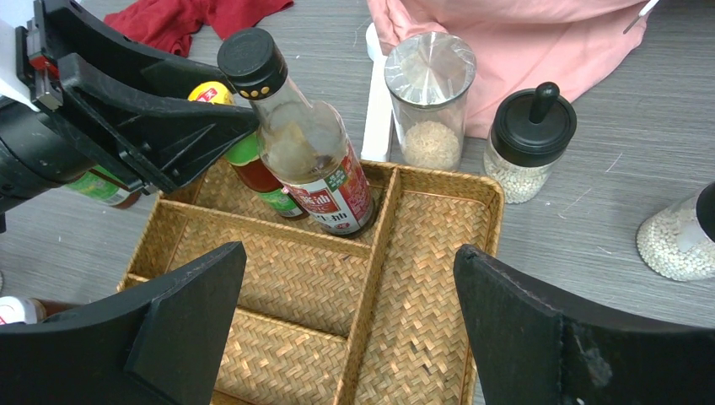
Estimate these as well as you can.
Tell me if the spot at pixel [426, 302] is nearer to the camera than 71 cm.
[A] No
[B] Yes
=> B
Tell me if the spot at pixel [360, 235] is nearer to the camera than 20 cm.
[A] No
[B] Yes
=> A
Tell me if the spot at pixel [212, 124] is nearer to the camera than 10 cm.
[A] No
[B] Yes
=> A
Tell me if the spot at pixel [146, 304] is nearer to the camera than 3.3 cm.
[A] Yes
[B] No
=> B
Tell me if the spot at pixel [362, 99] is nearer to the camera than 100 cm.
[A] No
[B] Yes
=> B
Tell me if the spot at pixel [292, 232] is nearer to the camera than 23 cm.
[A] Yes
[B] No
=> B
